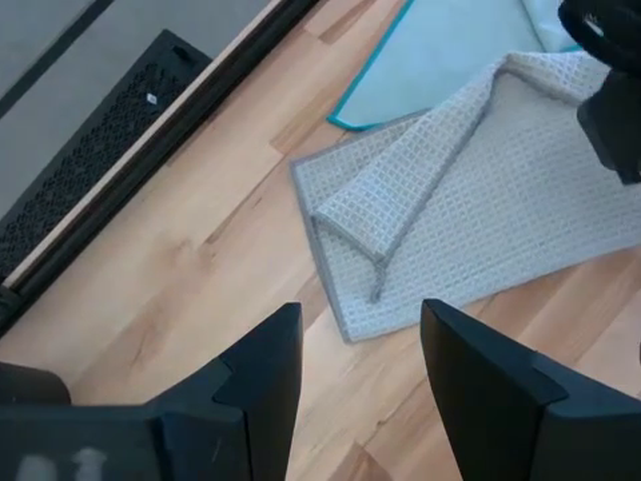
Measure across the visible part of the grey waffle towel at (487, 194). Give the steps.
Real size ≈ 17.8 cm
Edge pixels: (452, 93), (519, 283)
Apparent size = √((519 − 452)² + (283 − 93)²) = 201 px
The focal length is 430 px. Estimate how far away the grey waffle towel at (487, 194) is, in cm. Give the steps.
Distance = focal length × real size ÷ apparent size = 430 × 17.8 ÷ 201 = 38.1 cm
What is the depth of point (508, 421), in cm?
6.6
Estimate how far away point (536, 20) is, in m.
0.402
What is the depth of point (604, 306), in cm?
33.7
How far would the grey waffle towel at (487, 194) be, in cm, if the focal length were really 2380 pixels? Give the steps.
Distance = focal length × real size ÷ apparent size = 2380 × 17.8 ÷ 201 = 210.8 cm
